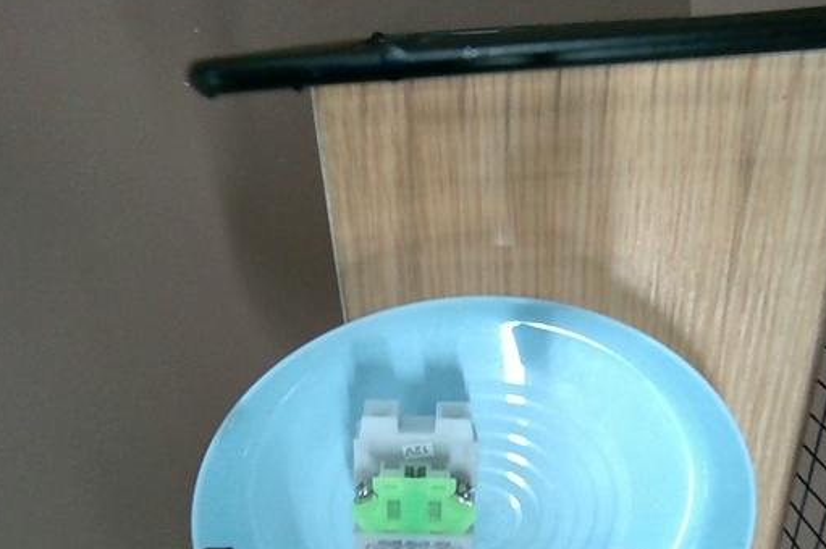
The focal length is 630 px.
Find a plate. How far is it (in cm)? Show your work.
Pixel: (584, 472)
Endpoints: (191, 513), (754, 513)
Size in pixels = 754 − 191 = 563 px
Actual size ≈ 18.2 cm
Depth = focal length × actual size / size in pixels = 630 × 18.2 / 563 = 20.4 cm
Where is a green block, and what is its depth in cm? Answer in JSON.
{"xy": [414, 504], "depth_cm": 18.3}
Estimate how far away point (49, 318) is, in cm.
35.0
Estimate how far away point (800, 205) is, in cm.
18.2
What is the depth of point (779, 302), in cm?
19.6
